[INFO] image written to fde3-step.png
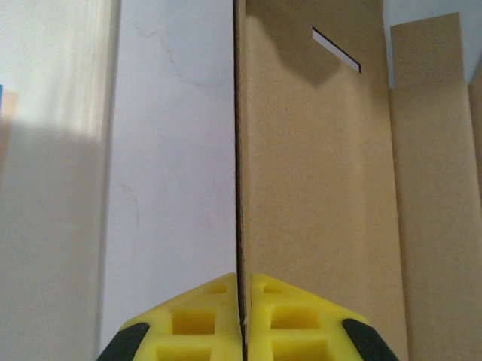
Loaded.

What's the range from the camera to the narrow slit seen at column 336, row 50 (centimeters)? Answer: 18.3 cm.
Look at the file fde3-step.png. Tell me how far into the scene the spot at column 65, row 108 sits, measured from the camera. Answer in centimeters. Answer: 41.6 cm.
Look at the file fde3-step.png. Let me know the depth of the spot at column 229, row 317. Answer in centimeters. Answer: 6.7 cm.
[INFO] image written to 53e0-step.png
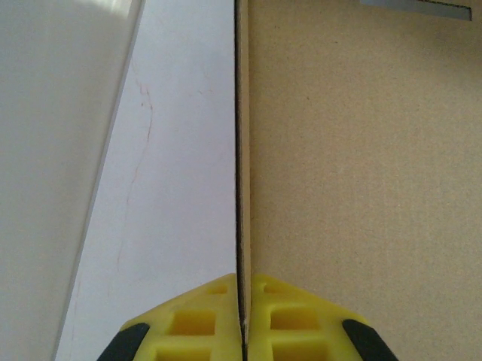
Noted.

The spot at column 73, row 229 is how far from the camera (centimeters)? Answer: 37.9 cm.
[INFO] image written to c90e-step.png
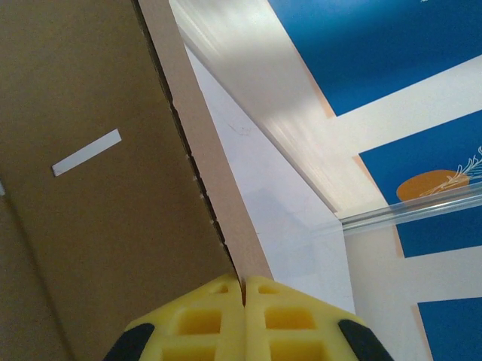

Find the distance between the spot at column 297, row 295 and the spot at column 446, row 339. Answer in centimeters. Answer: 75.7 cm.
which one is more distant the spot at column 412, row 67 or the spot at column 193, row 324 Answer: The spot at column 412, row 67.
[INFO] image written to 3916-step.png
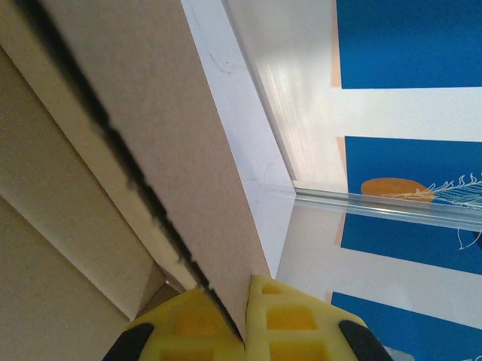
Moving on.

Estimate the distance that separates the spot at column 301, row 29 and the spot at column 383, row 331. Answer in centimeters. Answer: 63.2 cm.
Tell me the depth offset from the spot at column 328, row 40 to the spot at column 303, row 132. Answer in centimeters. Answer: 20.0 cm.
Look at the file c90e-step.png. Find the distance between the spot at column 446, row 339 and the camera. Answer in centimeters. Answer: 62.3 cm.
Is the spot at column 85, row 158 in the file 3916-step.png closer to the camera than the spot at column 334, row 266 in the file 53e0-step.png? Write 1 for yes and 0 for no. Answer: 0
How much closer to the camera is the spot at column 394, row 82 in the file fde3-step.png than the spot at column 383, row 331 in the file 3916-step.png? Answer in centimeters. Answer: 41.5 cm.
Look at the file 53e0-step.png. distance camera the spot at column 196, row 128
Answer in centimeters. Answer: 27.5 cm.
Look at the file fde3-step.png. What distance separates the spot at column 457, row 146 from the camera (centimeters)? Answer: 20.4 cm.
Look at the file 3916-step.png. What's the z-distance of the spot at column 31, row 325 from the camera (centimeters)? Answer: 20.3 cm.
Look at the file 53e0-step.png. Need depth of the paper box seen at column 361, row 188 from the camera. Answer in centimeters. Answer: 16.7 cm.
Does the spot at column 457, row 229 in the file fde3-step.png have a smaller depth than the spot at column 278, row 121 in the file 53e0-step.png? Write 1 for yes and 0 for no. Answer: 0
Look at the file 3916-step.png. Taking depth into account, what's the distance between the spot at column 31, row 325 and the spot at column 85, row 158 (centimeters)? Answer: 12.1 cm.
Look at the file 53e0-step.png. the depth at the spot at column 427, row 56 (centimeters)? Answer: 18.0 cm.
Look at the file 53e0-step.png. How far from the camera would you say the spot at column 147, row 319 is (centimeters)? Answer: 6.6 cm.
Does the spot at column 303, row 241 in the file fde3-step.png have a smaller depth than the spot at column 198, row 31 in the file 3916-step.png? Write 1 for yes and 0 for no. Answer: 1
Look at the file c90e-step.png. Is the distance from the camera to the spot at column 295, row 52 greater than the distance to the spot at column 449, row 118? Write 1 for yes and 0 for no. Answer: 0
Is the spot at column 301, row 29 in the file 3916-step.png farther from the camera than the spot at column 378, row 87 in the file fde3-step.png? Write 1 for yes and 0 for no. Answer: 1
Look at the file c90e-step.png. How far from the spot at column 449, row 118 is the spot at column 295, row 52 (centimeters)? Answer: 33.6 cm.
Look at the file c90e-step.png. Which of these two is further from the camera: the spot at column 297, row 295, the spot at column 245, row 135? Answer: The spot at column 245, row 135.
